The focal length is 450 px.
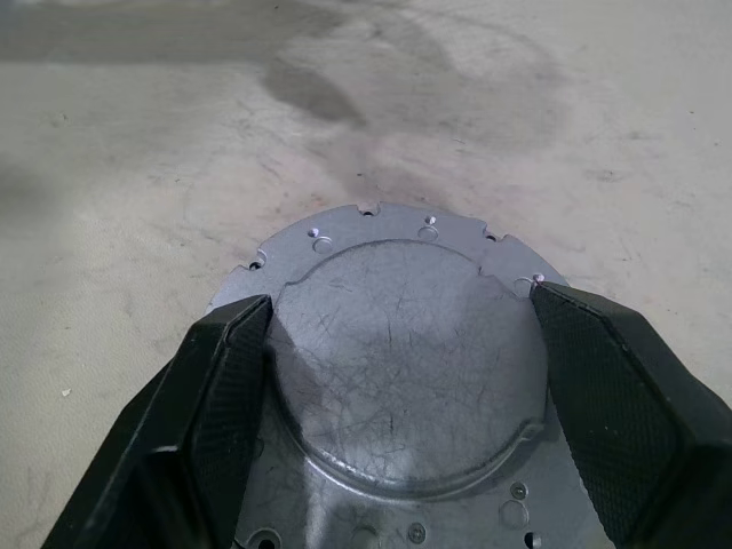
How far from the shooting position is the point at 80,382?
0.354ft

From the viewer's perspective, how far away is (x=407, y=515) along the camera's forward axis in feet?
0.266

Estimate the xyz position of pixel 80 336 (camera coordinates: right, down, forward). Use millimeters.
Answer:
(-72, 16, 115)

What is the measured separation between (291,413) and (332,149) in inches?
4.18

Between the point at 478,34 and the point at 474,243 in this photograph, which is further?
the point at 478,34

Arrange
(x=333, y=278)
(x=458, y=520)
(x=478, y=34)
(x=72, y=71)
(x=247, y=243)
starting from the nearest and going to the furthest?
(x=458, y=520), (x=333, y=278), (x=247, y=243), (x=72, y=71), (x=478, y=34)

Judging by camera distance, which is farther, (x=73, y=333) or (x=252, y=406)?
(x=73, y=333)

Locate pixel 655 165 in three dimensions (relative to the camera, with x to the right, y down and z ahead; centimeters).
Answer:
(11.5, -4.3, 17.5)

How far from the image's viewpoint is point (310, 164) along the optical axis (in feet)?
0.526

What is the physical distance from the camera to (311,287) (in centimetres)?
10.5

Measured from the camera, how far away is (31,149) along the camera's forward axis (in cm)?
15.2

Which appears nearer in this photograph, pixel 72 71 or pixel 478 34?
pixel 72 71

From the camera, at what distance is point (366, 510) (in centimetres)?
8.1

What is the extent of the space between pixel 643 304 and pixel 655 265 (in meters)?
0.018

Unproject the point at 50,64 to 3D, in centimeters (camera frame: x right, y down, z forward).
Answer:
(-12.5, -8.5, 18.0)

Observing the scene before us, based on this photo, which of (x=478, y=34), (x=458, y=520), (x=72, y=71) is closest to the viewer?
(x=458, y=520)

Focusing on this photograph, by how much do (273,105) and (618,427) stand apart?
6.26 inches

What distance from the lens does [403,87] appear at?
19.1 centimetres

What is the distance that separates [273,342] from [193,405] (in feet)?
0.114

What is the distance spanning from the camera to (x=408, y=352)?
0.096 meters

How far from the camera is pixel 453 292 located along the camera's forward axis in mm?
104

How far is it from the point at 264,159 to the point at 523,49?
143mm
